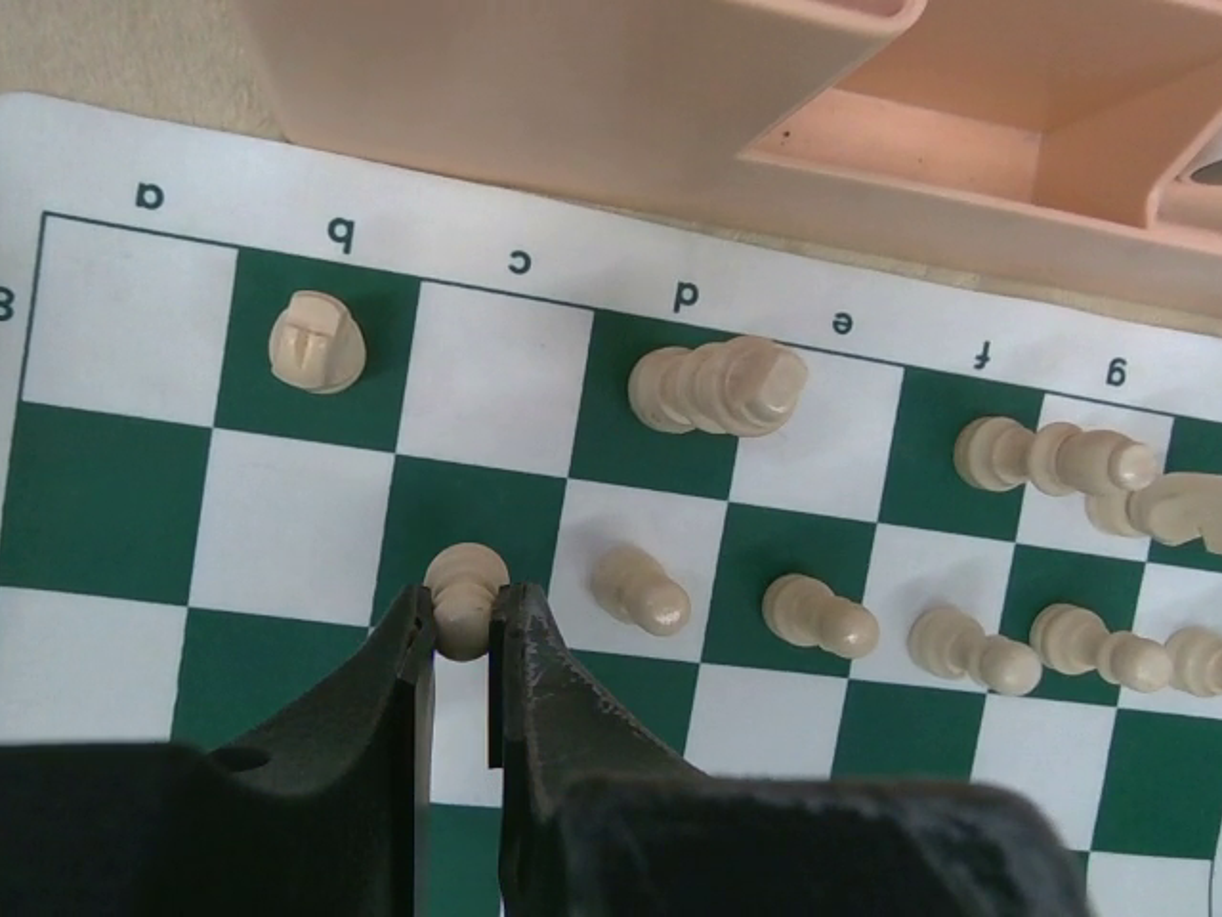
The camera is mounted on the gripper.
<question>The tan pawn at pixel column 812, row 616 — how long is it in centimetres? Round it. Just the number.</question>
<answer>3</answer>
